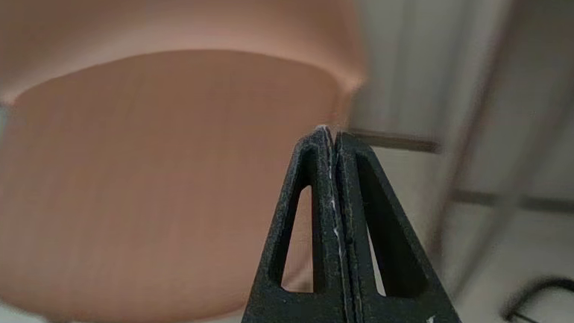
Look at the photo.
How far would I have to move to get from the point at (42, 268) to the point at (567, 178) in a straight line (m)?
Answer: 0.878
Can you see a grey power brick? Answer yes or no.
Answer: No
